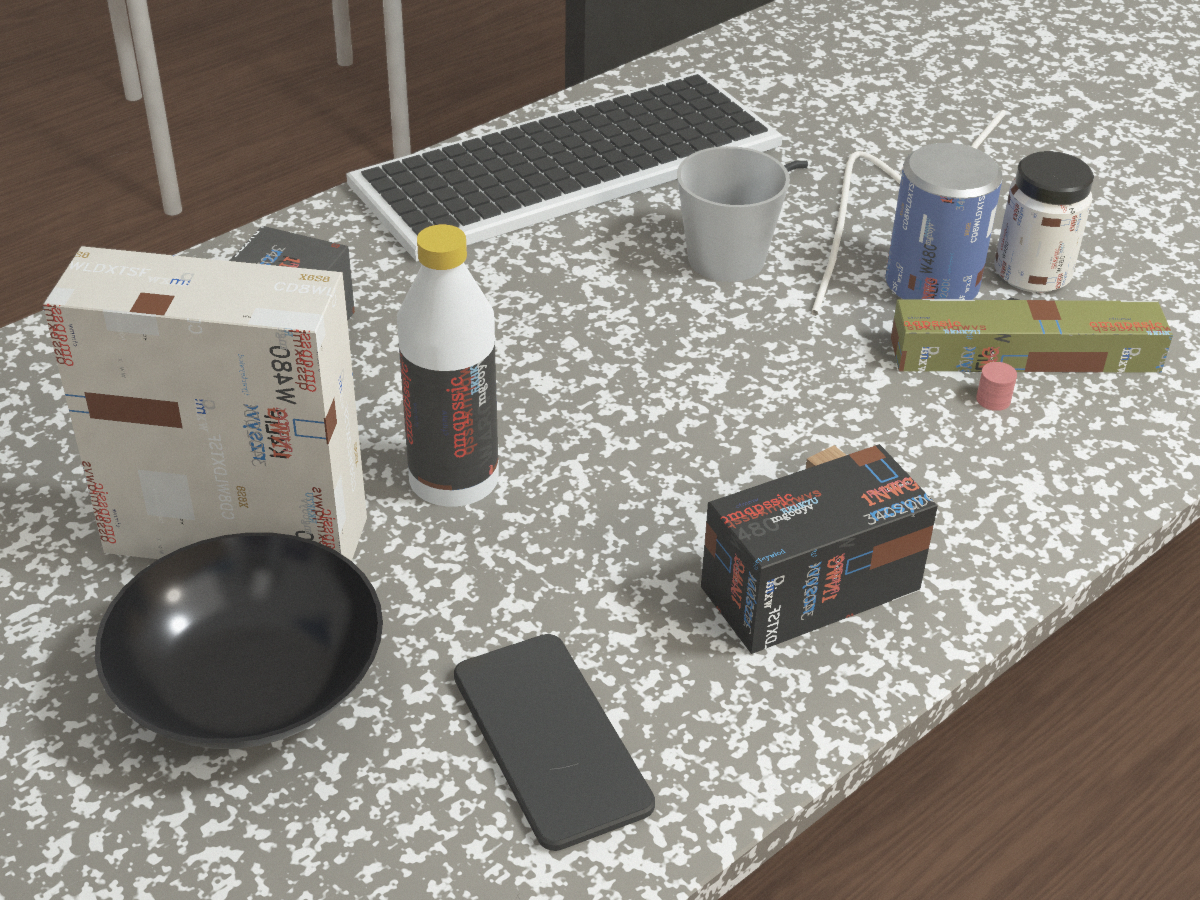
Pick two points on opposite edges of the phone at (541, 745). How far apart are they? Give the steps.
Real size ≈ 7.0 cm
Opposite edges: (500, 767), (604, 713)
Apparent size = √((604 - 500)² + (767 - 713)²) = 117 px
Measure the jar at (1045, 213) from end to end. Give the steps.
Real size ≈ 10.8 cm
Opposite edges: (1026, 290), (1061, 152)
Apparent size = √((1061 - 1026)² + (290 - 152)²) = 142 px
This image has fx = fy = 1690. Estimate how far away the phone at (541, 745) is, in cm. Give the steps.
Depth = focal length · real size / apparent size = 1690 · 7.0 / 117 = 101.1 cm
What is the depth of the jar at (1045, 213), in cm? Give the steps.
Depth = focal length · real size / apparent size = 1690 · 10.8 / 142 = 128.5 cm
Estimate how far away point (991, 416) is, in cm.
121.6
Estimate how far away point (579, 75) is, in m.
2.367
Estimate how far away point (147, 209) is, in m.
2.693
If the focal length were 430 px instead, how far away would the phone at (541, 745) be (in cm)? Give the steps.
Depth = focal length · real size / apparent size = 430 · 7.0 / 117 = 25.7 cm
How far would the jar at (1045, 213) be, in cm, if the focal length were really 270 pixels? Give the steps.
Depth = focal length · real size / apparent size = 270 · 10.8 / 142 = 20.5 cm
